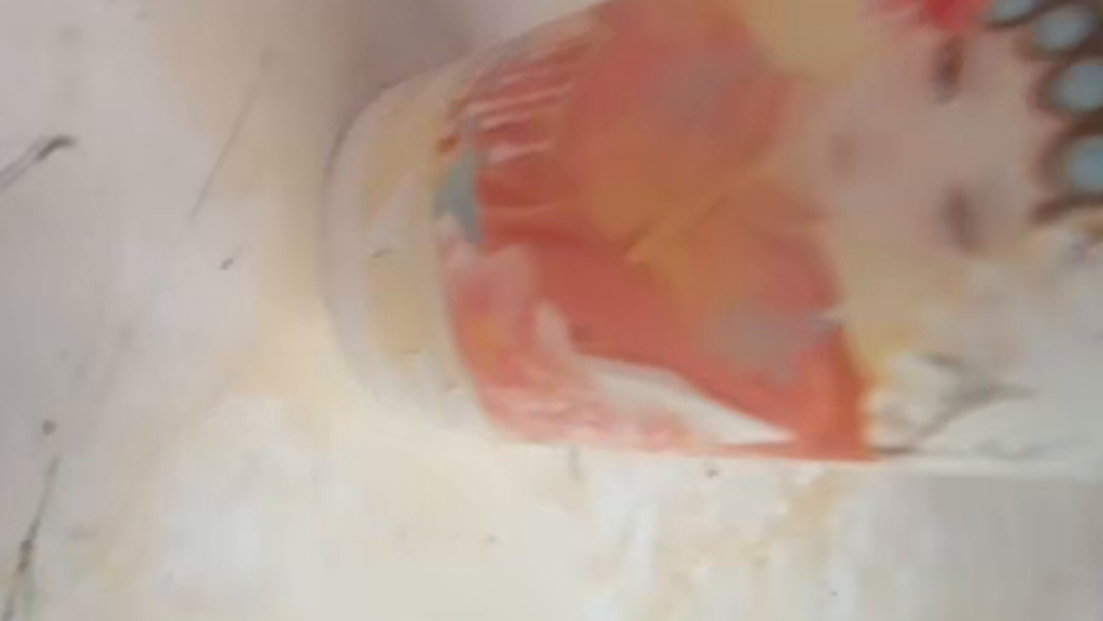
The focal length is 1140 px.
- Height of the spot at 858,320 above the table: 0.086 metres.
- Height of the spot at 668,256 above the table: 0.064 metres.
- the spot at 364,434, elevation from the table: 0.000 metres.
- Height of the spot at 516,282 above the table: 0.040 metres.
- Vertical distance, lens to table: 0.135 metres.
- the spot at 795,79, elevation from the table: 0.084 metres.
